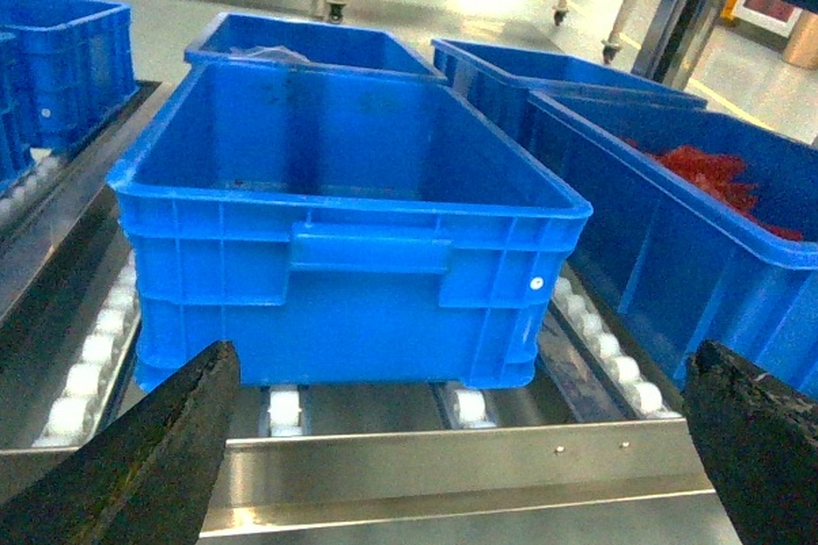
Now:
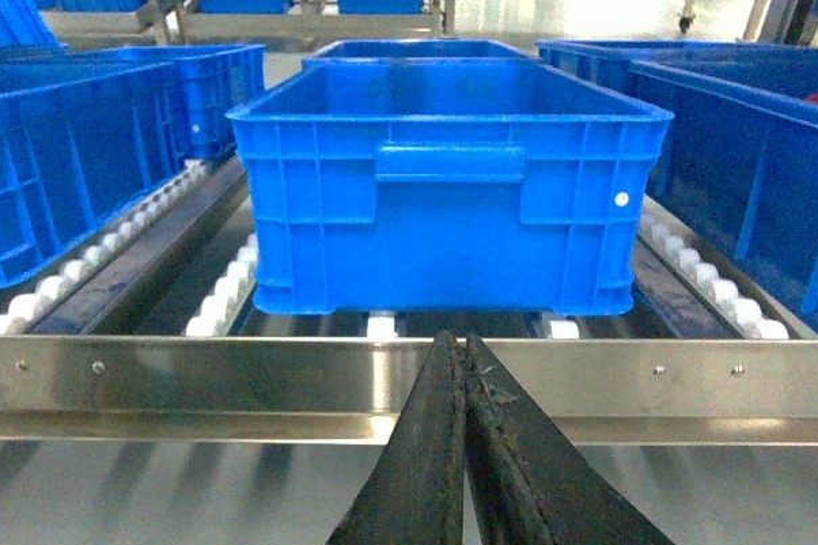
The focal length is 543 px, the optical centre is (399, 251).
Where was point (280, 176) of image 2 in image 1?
[176, 255]
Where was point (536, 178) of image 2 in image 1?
[458, 264]
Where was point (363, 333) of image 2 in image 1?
[262, 411]
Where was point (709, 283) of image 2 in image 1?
[595, 336]
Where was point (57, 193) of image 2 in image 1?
out of view
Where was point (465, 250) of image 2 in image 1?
[379, 330]
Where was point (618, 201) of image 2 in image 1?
[534, 285]
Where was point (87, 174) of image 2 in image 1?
out of view
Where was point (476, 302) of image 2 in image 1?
[386, 376]
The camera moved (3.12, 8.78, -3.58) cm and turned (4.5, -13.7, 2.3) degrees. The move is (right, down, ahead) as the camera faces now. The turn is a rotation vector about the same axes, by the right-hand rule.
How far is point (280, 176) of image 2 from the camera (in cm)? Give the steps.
Match in image 1: (176, 255)
Lens distortion: small
Corrected for the turn = (176, 255) rotated by (-4.5, 13.7, -2.3) degrees = (317, 302)
Shift in y = 302 - 176 = 126 px
Pixels from centre = 302 - 251 = 51 px
Depth = (focal length * move down - pixels from centre * move ahead) / shift = (543 * 8.78 - 51 * (-3.58)) / 126 = (4767.54 - (-182.58)) / 126 = 4950.12 / 126 = 39.3 cm
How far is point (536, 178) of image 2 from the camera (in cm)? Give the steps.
Match in image 1: (458, 264)
Lens distortion: small
Corrected for the turn = (458, 264) rotated by (-4.5, 13.7, -2.3) degrees = (598, 304)
Shift in y = 304 - 178 = 126 px
Pixels from centre = 304 - 251 = 53 px
Depth = (focal length * move down - pixels from centre * move ahead) / shift = (543 * 8.78 - 53 * (-3.58)) / 126 = (4767.54 - (-189.74)) / 126 = 4957.28 / 126 = 39.3 cm
